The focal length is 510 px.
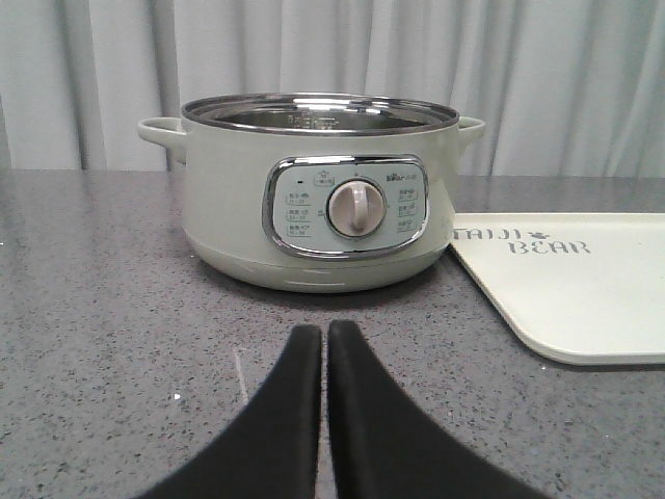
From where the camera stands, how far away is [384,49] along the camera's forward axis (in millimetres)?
727

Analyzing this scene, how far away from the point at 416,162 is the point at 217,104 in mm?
223

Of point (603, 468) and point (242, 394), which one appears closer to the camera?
point (603, 468)

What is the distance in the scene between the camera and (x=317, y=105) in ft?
1.831

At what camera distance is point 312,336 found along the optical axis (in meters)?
0.106

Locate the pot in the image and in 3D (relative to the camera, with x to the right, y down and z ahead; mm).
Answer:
(323, 191), at (2, -25, 350)

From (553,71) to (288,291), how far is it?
1.843 feet

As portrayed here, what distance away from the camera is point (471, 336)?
0.363 metres

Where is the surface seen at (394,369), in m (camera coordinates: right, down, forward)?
(0.047, 0.089, 0.325)

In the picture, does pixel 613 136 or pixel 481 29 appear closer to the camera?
pixel 481 29

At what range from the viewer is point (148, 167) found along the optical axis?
78.0 cm

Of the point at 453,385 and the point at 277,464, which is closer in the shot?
the point at 277,464

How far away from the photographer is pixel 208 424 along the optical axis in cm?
27.7

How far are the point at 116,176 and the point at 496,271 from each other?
1.802 ft

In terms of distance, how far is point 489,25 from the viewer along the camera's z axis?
2.401 feet

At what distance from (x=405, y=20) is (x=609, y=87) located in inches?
12.94

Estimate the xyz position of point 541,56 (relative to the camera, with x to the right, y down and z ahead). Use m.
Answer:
(0.317, -0.245, 0.741)

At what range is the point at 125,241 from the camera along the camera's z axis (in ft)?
1.686
